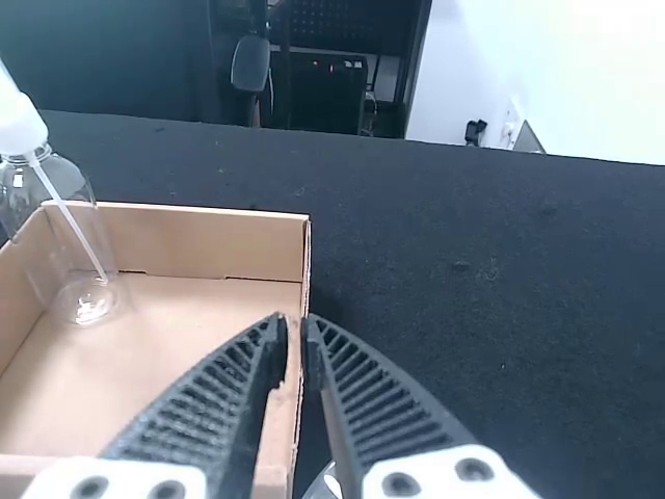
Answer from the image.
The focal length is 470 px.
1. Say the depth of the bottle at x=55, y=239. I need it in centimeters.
23.5cm
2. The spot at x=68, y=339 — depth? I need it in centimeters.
25.9cm
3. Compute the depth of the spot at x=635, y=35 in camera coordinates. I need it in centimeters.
81.2cm
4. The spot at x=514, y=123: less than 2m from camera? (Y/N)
Y
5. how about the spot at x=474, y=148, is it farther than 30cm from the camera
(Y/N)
Y
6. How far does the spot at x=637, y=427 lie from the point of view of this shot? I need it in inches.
9.2in
